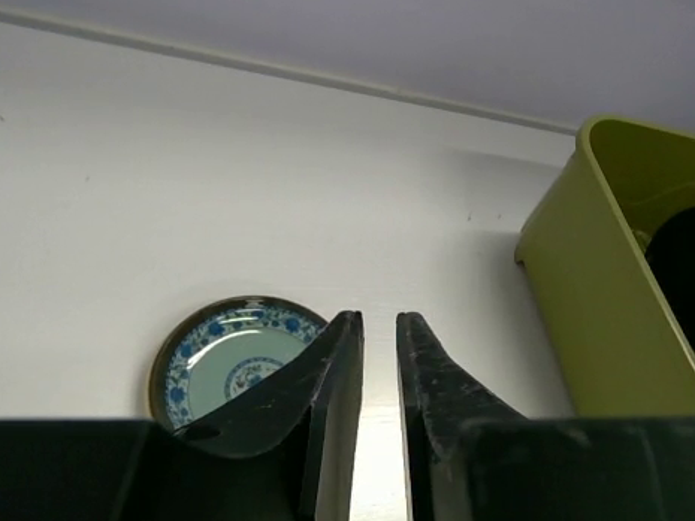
What distance separates the olive-green dish rack at pixel [609, 296] from the camera?
A) 476 mm
B) 851 mm
-> A)
How long would a straight line from the pale blue-green patterned plate at pixel [235, 356] to point [647, 306] be?
A) 199 mm
B) 507 mm
C) 125 mm
D) 318 mm
-> D)
Of the two, the pale blue-green patterned plate at pixel [235, 356] and point [235, 238], which one is farther back?
A) point [235, 238]
B) the pale blue-green patterned plate at pixel [235, 356]
-> A)
